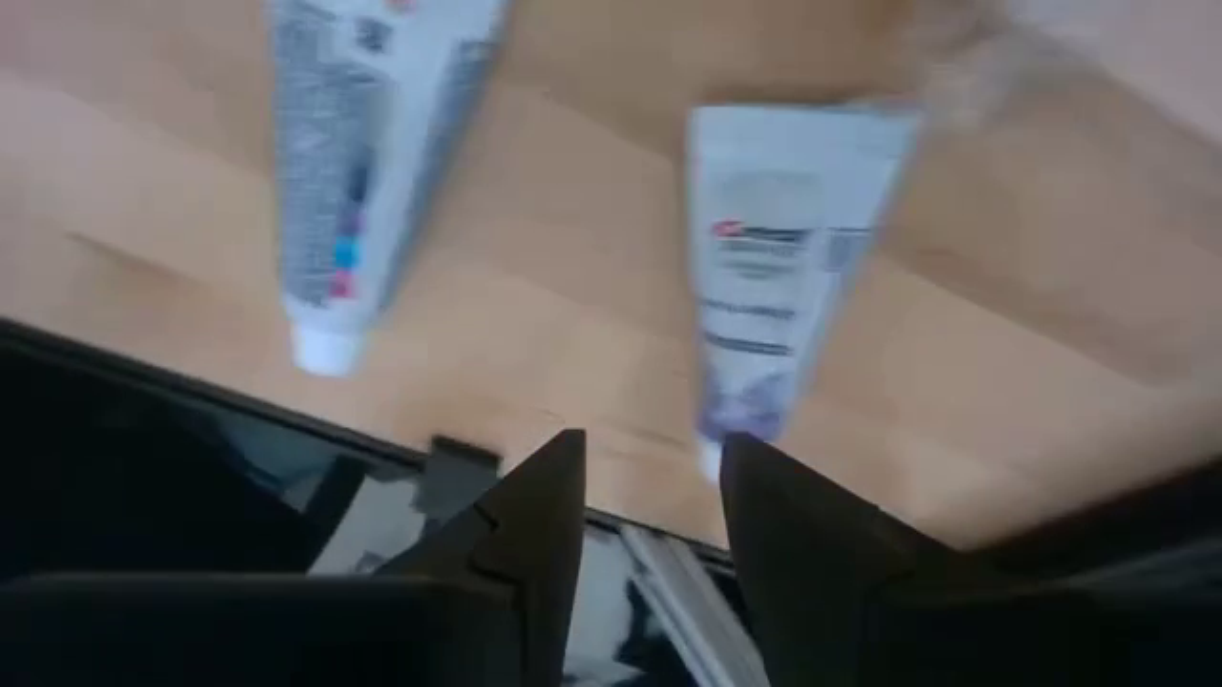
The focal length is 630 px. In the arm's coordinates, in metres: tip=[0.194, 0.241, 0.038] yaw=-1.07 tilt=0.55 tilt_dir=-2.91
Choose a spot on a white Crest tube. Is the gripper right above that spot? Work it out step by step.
White Crest tube: at (791, 165)
Going straight down, the gripper lands at: (688, 278)
Error right in the picture ~ 0.015 m
Error up in the picture ~ 0.030 m
Picture right, in the arm's axes = (cos(yaw), sin(yaw)) = (cos(-1.07), sin(-1.07)) = (0.480, -0.877)
Picture up, in the arm's axes = (-sin(yaw), cos(yaw)) = (0.877, 0.480)
Move = error right * picture right + error up * picture up = 0.015 * (0.480, -0.877) + 0.030 * (0.877, 0.480) = (0.034, 0.001) m
New position = tip + move = (0.194, 0.241) + (0.034, 0.001) = (0.228, 0.242) m
Distance to move = sqrt(0.034**2 + 0.001**2) = 0.034 m
Lined up (within 0.02 m)? 0.034 >= 0.02, so no
